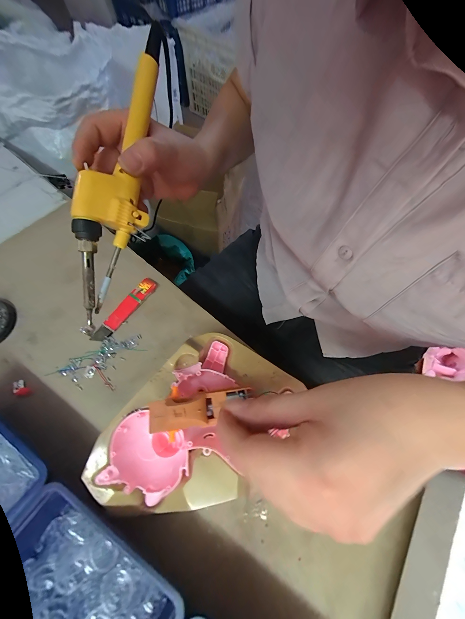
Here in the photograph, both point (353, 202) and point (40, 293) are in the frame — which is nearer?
point (353, 202)

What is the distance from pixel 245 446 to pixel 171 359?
13.2 cm

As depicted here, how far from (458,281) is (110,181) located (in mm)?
253

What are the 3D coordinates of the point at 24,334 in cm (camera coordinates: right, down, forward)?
(-26.9, 3.2, 28.2)

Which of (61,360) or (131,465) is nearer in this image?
(131,465)

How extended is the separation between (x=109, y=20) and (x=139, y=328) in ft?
6.508

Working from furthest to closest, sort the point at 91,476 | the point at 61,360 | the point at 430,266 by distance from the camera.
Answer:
1. the point at 61,360
2. the point at 91,476
3. the point at 430,266

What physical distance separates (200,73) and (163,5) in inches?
11.75

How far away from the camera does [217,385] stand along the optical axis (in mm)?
231

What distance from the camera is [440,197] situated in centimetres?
13.3

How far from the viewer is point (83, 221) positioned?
160mm

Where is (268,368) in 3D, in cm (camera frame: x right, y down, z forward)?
(4.0, 6.6, 24.2)

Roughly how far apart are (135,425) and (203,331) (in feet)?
0.417

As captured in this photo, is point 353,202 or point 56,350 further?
point 56,350

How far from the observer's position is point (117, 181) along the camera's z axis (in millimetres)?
166

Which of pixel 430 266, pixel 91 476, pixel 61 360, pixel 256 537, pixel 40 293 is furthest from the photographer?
pixel 40 293

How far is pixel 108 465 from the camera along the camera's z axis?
0.191 m

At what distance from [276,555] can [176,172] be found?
0.375 meters

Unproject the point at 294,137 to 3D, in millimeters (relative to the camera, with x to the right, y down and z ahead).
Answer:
(55, -153, 193)

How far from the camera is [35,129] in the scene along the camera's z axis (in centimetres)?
48.2

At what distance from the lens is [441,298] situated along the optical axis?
15.5 centimetres

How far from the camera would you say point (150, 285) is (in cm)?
30.5

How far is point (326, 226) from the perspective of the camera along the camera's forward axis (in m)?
0.181
